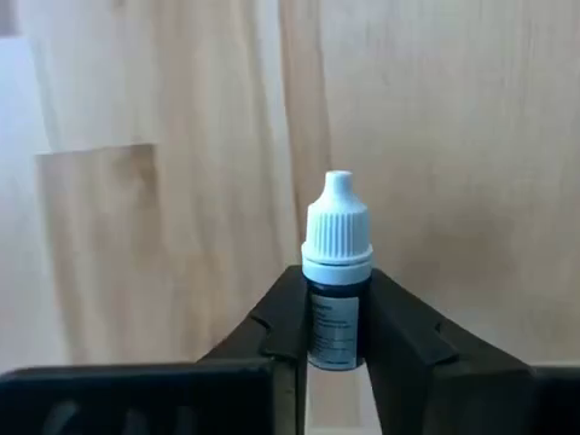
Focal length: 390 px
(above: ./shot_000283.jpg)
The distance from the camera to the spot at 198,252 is 5.1 inches.
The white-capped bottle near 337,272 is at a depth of 3.5 inches.
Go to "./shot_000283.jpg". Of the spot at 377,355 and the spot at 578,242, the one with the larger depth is the spot at 578,242.
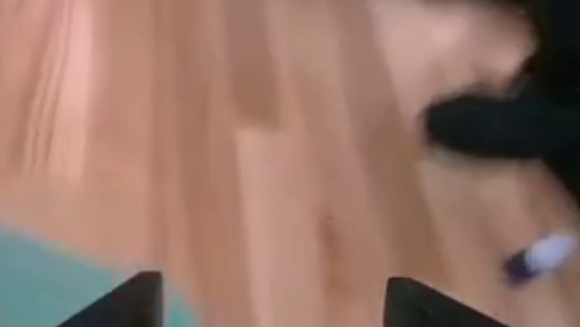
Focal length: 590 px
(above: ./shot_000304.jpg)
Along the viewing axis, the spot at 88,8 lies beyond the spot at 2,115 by 2.7 inches.
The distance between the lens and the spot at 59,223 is 10.7 inches.
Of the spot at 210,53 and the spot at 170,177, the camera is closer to the spot at 170,177.
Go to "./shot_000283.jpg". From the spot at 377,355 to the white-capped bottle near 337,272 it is 0.8 inches.
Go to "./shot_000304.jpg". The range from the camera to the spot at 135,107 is 13.1 inches.
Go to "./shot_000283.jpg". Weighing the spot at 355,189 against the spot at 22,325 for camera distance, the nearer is the spot at 355,189.
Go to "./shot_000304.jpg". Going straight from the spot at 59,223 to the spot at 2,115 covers 2.7 inches.
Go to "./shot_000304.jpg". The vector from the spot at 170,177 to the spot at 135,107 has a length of 1.9 inches.
